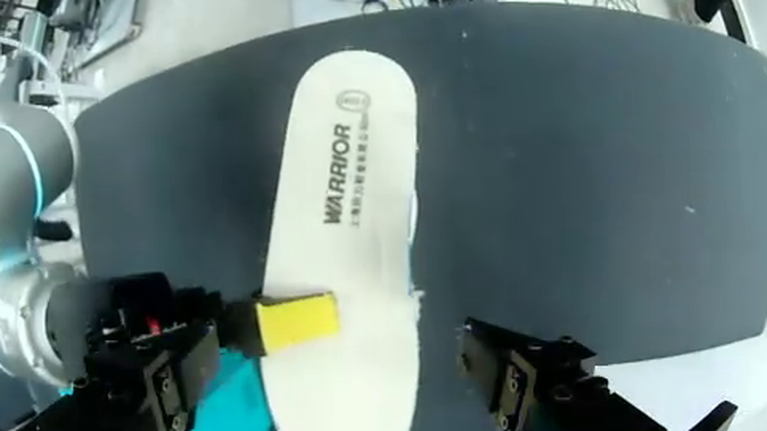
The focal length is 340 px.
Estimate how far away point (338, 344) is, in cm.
16.2
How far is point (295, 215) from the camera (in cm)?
16.7
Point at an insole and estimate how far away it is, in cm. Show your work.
Location: (339, 390)
Opposite edges: (266, 266), (408, 266)
Size in the image = 408 - 266 = 142 px
Real size ≈ 7.1 cm
Depth = focal length × real size / size in the image = 340 × 7.1 / 142 = 17.0 cm
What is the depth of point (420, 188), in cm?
30.1
